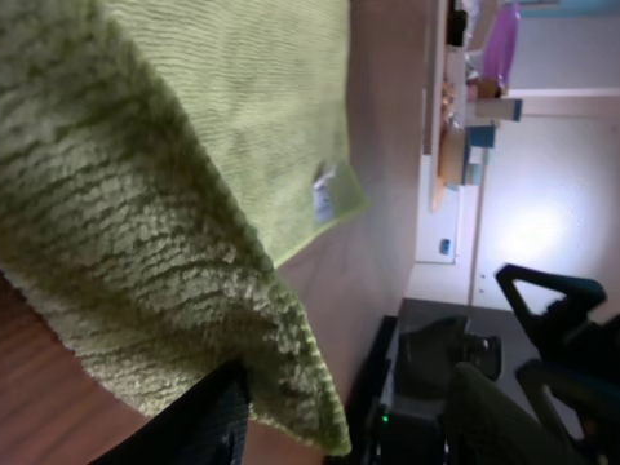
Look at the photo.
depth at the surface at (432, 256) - 3.5 m
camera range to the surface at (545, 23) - 2.7 m
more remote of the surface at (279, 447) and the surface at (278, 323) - the surface at (279, 447)
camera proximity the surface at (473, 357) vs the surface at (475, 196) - the surface at (473, 357)
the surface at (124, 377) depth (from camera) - 0.1 m
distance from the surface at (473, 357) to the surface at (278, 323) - 2.0 m
